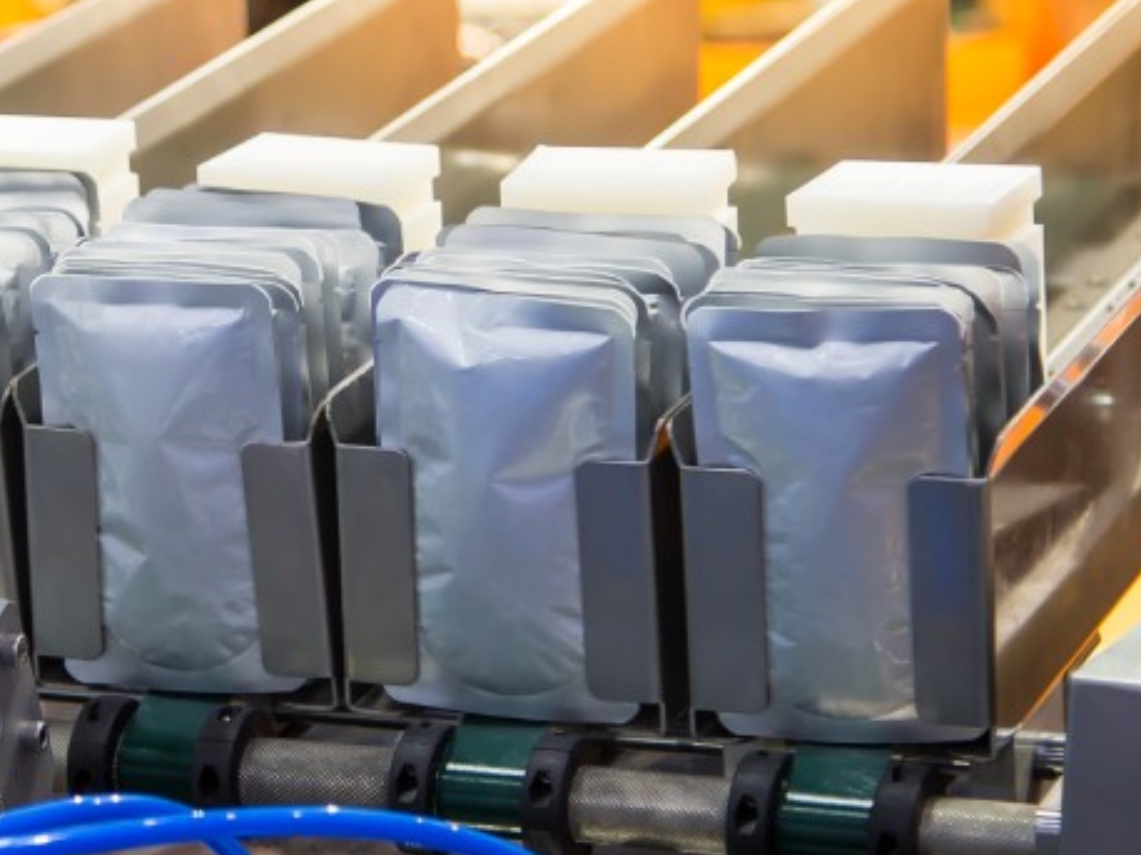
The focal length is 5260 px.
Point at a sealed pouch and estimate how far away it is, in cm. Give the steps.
Pixel: (830, 492)
Endpoints: (825, 305), (850, 744)
Apparent span = √((850 − 825)² + (744 − 305)²) = 440 px
Actual span ≈ 15.1 cm
Depth = focal length × actual span / apparent span = 5260 × 15.1 / 440 = 180.5 cm
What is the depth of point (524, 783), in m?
1.86
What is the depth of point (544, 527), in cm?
185.4
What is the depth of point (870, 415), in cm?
179.3
